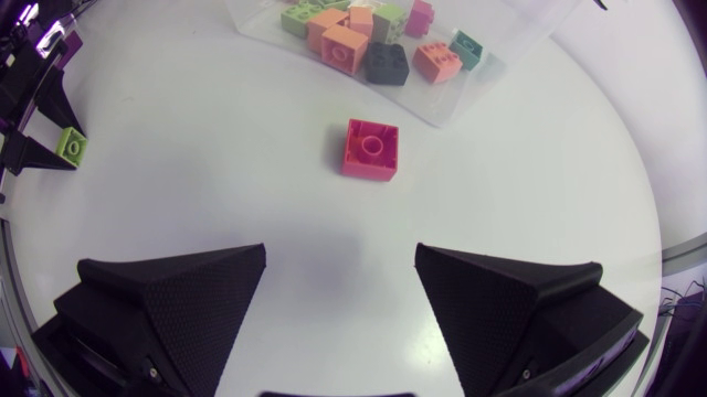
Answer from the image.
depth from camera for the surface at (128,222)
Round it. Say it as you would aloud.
fourteen centimetres
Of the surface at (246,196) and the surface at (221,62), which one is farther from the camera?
the surface at (221,62)
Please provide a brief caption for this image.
Robot grippers and colourful toy bricks
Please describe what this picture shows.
A dark gripper is positioned over a white surface with a pinkish-red toy brick lying on it, while a clear container of colourful bricks sits beyond it and a second gripper at the left holds a lime green brick.
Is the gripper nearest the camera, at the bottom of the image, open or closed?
It is open.
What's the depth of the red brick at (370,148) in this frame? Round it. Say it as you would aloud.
sixteen centimetres
